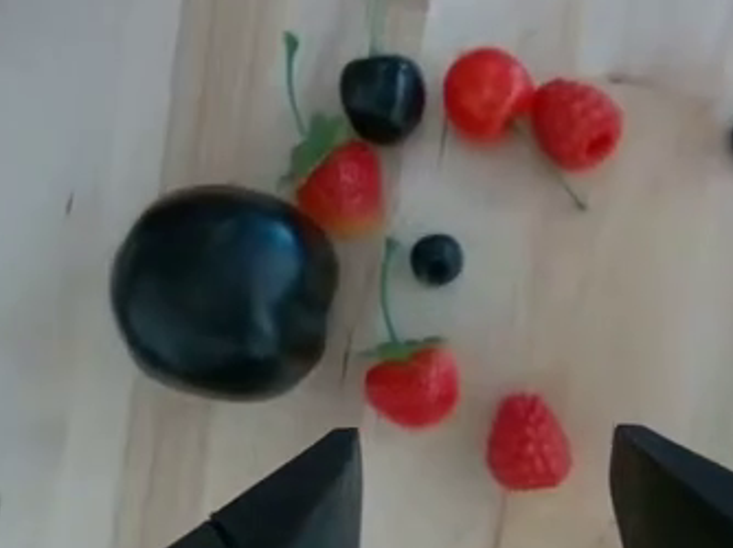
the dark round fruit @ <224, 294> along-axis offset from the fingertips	2.6 inches
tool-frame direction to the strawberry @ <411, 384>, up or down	down
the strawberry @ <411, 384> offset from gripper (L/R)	0.7 inches to the left
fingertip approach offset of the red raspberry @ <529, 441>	3.2 inches
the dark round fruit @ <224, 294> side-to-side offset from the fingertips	2.4 inches to the left
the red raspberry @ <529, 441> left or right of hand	right
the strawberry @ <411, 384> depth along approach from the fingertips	3.4 inches
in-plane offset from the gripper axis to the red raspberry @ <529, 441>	0.6 inches to the right, 1.5 inches down
